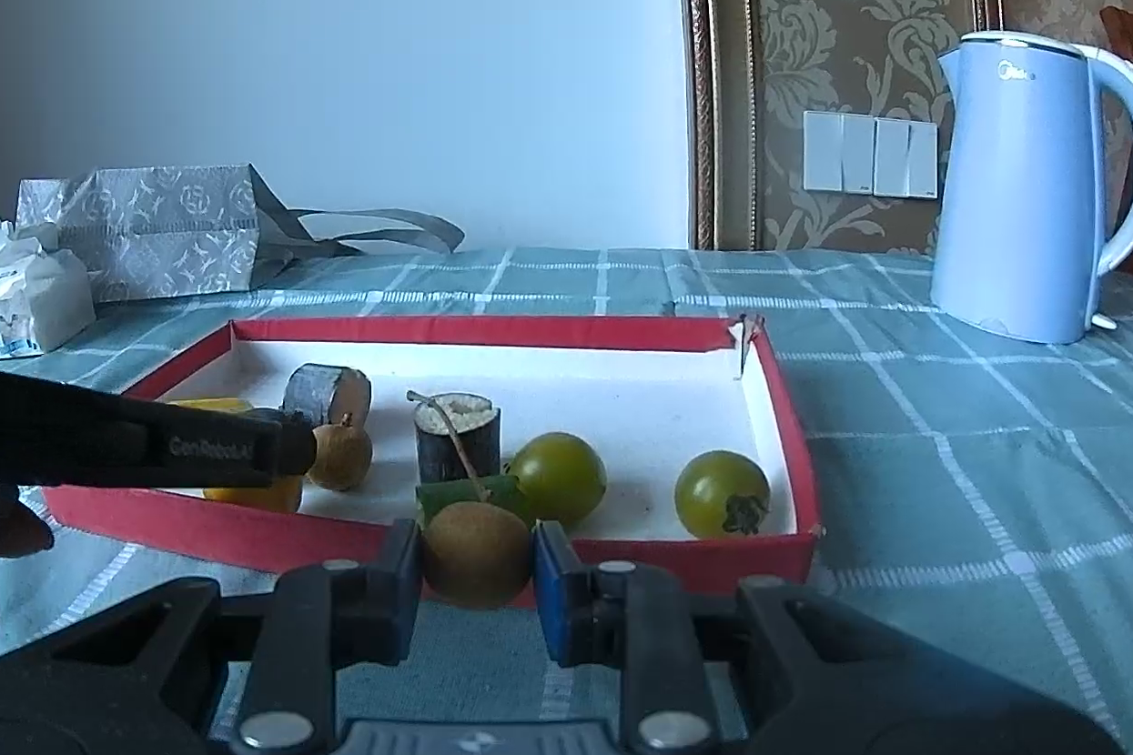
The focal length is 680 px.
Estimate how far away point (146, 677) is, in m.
0.060
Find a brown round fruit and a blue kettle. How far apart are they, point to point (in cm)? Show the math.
Brown round fruit: at (477, 545), depth: about 12.7 cm
Blue kettle: at (1023, 253), depth: about 37.9 cm
Gap in the image plane: about 42.6 cm
Depth gap = 37.9 - 12.7 = 25.2 cm
Total distance = sqrt(gap in the image plane^2 + depth gap^2) = sqrt(42.6^2 + 25.2^2) = 49.5 cm
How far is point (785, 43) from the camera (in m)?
0.622
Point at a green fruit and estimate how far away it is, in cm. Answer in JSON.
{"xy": [719, 496], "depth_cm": 22.0}
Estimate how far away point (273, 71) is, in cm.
78.9
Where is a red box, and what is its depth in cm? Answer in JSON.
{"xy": [588, 377], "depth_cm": 36.8}
